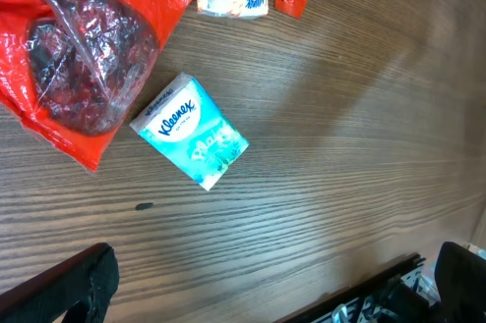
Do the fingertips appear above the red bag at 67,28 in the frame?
No
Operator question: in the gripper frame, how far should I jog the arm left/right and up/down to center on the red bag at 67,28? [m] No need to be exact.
Left 0.09 meters, up 0.06 meters
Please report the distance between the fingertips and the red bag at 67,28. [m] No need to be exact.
Approximately 0.13 meters
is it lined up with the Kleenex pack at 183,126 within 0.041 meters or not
No
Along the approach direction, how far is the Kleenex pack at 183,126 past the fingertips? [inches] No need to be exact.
Approximately 5 inches
